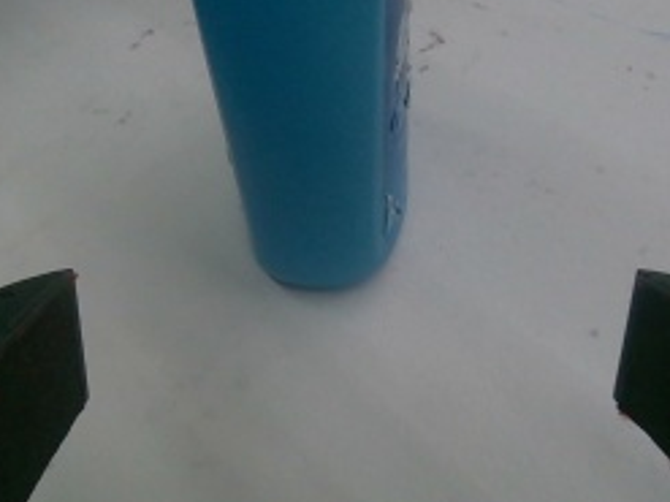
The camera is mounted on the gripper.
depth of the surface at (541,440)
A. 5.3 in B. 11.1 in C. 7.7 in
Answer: C.
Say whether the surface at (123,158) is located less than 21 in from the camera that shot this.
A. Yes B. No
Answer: A.
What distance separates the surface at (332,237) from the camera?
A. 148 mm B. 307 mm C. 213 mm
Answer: C.
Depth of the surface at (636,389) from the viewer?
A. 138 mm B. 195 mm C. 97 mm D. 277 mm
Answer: C.
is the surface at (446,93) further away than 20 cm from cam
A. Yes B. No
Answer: A.
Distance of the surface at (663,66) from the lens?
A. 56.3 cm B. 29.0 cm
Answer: B.
